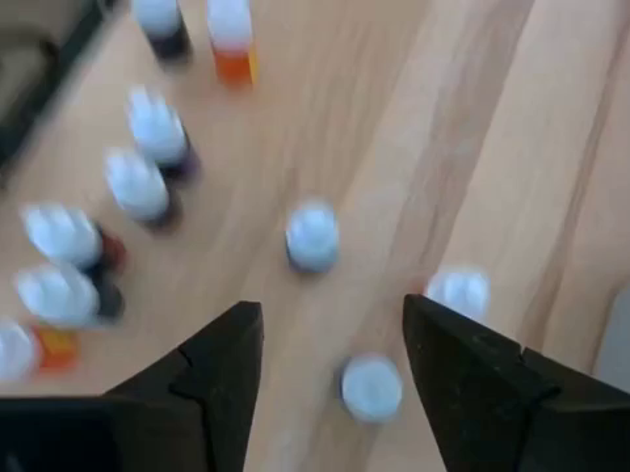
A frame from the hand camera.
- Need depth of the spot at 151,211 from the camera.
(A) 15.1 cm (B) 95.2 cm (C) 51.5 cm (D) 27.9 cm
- A
